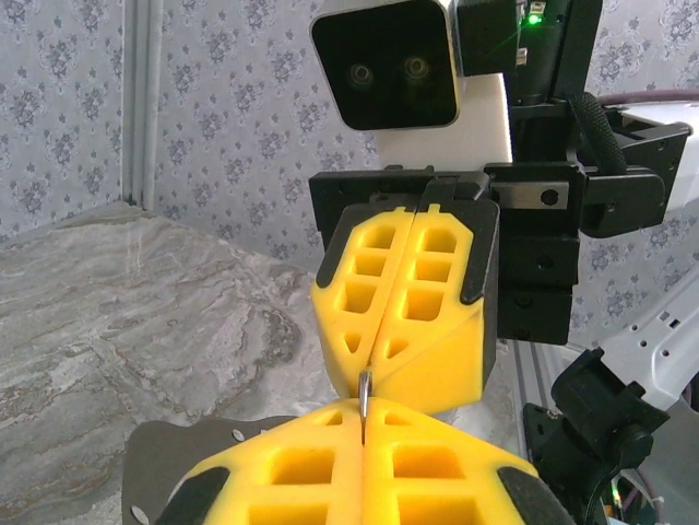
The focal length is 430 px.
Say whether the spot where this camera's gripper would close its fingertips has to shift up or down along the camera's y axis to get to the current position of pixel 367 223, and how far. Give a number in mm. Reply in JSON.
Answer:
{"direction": "up", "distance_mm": 48}

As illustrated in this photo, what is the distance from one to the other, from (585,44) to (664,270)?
1.939 ft

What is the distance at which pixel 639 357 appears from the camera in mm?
378

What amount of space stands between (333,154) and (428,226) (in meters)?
0.616

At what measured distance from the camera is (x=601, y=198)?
0.159 meters

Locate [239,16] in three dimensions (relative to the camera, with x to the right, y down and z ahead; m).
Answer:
(-0.182, -0.389, 0.672)

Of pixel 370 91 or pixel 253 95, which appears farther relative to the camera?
pixel 253 95

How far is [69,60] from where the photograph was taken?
61.7cm

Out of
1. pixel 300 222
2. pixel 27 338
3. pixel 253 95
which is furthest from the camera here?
pixel 300 222

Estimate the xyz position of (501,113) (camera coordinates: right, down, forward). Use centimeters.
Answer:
(5.0, -5.1, 14.4)

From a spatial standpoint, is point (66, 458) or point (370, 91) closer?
point (370, 91)

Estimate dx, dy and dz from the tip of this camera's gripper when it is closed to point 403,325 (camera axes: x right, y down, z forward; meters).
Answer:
(0.011, -0.019, 0.019)

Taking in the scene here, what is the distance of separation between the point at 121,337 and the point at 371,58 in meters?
0.463

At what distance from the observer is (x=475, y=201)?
135 mm

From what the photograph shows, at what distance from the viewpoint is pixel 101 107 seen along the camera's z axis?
0.698 meters

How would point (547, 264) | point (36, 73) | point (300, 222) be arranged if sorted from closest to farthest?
point (547, 264) < point (36, 73) < point (300, 222)

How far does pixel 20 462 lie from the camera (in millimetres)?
337

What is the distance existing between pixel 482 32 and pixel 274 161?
2.174 ft

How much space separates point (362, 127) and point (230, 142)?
66.2cm

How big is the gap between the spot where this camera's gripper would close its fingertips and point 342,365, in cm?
1.9

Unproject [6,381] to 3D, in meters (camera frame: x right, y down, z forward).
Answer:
(-0.325, 0.110, 0.395)

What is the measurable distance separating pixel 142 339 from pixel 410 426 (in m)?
0.486

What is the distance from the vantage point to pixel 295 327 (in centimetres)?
57.8

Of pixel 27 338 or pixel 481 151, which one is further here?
pixel 27 338

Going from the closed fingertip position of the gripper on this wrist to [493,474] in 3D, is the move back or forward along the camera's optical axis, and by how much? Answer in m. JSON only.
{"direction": "back", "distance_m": 0.032}

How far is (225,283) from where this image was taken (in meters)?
0.625

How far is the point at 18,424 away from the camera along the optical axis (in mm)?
363
